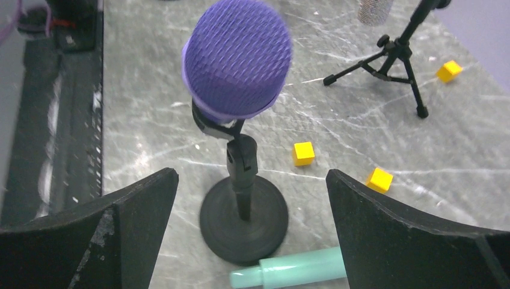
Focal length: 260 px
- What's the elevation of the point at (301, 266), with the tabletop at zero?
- It's 3.0 centimetres up.
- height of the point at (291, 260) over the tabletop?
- Its height is 2.7 centimetres.
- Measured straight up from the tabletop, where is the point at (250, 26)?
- Its height is 28.0 centimetres.
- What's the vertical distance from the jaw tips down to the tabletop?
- The tips are 20.8 centimetres up.
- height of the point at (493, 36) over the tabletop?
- It's 4.6 centimetres up.
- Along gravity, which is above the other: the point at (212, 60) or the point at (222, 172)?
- The point at (212, 60) is higher.
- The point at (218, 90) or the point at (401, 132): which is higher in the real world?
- It's the point at (218, 90).
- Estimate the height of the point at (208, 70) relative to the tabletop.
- Its height is 27.3 centimetres.
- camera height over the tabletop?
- It's 34.8 centimetres up.
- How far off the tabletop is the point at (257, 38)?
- It's 27.9 centimetres up.
